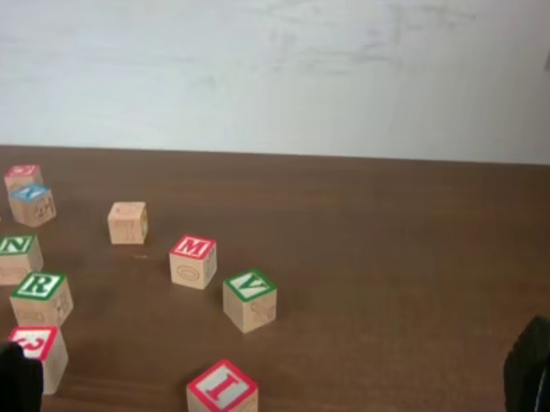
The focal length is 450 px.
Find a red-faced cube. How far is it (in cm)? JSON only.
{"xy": [192, 254], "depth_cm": 37.0}
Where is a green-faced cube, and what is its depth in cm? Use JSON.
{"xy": [248, 288], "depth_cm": 33.4}
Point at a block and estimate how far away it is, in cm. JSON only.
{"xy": [220, 393], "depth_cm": 25.4}
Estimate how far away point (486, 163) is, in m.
0.615
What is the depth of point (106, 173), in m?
0.568
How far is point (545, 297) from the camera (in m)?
0.375
